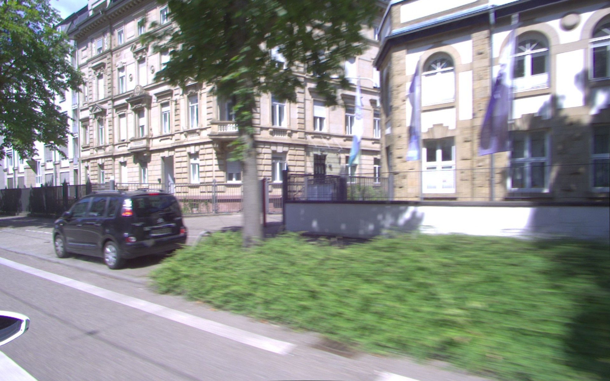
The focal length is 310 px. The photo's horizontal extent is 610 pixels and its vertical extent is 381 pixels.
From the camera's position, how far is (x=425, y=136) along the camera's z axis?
532 inches

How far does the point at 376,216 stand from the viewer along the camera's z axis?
8.49 m

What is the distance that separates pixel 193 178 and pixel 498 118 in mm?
19128

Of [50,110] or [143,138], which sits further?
[143,138]

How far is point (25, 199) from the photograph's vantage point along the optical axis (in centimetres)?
2251

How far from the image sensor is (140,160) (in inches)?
991

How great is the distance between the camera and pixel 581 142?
35.5ft

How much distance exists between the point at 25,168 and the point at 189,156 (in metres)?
31.3

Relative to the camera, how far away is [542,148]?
12.0m

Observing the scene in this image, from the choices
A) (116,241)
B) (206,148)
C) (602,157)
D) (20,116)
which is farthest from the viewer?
(206,148)

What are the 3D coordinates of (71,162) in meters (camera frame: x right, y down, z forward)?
(-23.67, -3.29, 31.52)

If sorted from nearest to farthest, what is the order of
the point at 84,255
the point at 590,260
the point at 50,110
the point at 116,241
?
the point at 590,260, the point at 116,241, the point at 84,255, the point at 50,110

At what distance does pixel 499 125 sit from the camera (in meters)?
7.93

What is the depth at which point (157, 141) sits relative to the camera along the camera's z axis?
23781 millimetres

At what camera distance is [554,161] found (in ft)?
36.8

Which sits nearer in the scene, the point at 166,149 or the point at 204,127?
the point at 204,127

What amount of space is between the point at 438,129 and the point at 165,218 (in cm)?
1114

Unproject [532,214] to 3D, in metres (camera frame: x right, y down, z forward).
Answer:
(4.84, 0.37, 6.66)

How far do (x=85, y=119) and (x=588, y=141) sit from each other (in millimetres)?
36235

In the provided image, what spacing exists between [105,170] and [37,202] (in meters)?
7.23

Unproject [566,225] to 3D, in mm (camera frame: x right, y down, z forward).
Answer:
(5322, 582, 6356)

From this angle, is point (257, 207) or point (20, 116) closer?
point (257, 207)

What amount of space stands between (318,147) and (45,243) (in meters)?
16.2
